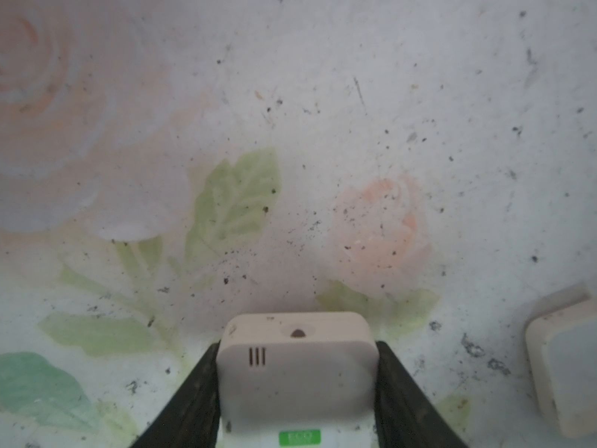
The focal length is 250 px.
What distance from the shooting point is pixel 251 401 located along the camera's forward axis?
3.13 inches

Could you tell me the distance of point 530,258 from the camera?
11.2 centimetres

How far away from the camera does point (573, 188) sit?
4.22 inches

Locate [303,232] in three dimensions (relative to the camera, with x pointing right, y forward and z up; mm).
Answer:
(2, 105, -3)

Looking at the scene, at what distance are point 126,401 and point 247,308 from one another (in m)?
0.069

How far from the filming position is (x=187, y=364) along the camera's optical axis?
11.4 cm

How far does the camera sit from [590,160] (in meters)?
0.105

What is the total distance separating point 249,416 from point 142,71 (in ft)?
0.386

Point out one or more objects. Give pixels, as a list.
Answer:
- green label (299,437)

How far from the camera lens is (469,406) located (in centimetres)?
12.5

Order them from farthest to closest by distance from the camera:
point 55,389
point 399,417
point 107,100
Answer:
point 55,389
point 107,100
point 399,417

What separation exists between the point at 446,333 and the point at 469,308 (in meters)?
0.015

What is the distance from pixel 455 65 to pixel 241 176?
93mm

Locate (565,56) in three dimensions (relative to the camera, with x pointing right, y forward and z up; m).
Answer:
(0.106, 0.097, 0.062)

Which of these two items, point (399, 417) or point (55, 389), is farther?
point (55, 389)

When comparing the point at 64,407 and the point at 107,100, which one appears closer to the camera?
the point at 107,100

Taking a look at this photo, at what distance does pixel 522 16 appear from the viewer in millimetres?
94

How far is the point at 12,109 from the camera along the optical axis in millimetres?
92
